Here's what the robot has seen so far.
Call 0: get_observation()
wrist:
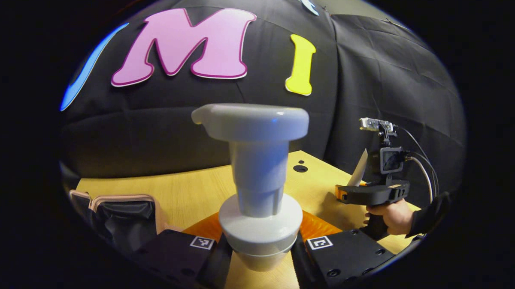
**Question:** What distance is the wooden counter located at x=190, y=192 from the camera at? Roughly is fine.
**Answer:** Roughly 35 centimetres.

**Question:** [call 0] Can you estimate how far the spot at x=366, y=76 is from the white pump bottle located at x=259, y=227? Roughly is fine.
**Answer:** I'd say 93 centimetres.

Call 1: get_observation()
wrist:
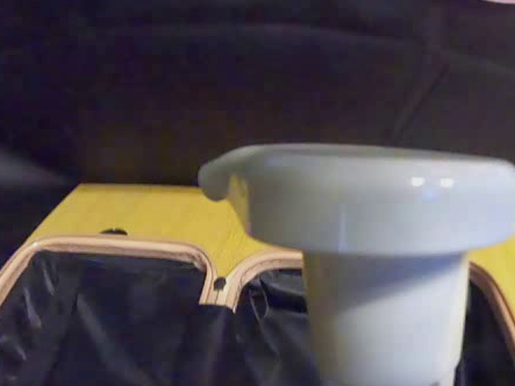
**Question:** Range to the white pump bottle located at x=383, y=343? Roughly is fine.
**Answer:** Its depth is about 5 centimetres.

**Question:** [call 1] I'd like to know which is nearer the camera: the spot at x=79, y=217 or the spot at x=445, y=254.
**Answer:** Going with the spot at x=445, y=254.

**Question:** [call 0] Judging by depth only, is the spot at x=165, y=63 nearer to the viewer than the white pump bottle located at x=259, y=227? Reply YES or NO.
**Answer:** NO

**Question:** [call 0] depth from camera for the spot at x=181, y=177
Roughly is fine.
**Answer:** Depth: 40 centimetres.

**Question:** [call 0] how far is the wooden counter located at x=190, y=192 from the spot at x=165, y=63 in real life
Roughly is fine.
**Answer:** ~41 centimetres

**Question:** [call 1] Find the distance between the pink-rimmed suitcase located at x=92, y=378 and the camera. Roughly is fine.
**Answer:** That's 26 centimetres.

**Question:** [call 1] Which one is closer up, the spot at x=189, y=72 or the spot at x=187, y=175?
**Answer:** The spot at x=189, y=72 is closer.

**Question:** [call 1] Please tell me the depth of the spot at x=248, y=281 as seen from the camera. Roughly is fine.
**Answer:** 34 centimetres.

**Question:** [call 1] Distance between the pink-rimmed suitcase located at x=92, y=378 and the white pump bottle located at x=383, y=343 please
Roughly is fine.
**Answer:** Straight line: 30 centimetres.

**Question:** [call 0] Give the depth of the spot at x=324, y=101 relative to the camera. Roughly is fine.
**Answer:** Looks like 61 centimetres.

